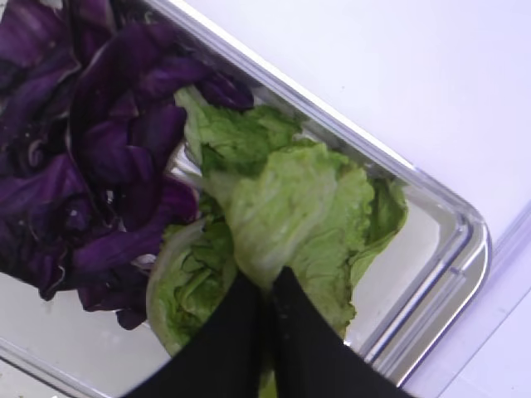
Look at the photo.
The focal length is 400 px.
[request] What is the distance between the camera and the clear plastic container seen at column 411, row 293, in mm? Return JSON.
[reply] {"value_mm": 194}
